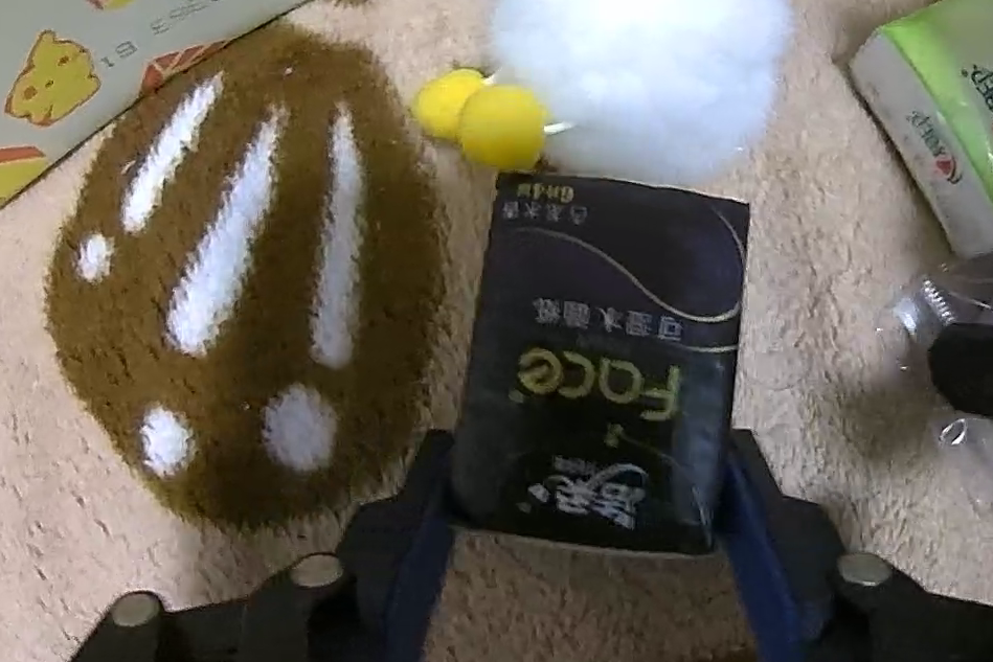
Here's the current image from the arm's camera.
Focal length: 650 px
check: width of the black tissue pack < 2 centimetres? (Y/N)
N.
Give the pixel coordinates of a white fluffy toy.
(635, 32)
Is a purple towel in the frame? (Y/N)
N.
